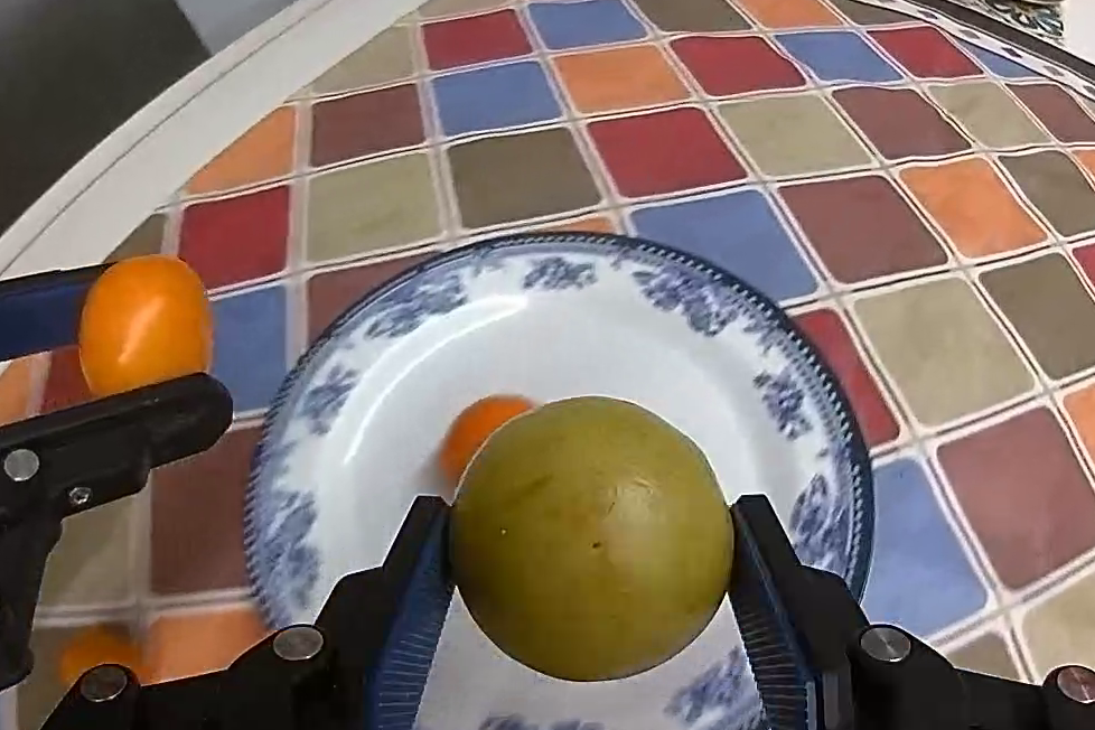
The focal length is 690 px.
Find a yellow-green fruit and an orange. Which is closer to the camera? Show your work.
Yellow-green fruit: pixel (589, 533), depth ≈ 9.2 cm
Orange: pixel (147, 320), depth ≈ 11.7 cm
Compare the depths: 9.2 < 11.7
Closer to the camera: yellow-green fruit
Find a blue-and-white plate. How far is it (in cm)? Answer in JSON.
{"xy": [539, 316], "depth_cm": 27.6}
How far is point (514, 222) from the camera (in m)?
0.32
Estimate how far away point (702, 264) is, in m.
0.28
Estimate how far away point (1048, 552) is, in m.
0.21
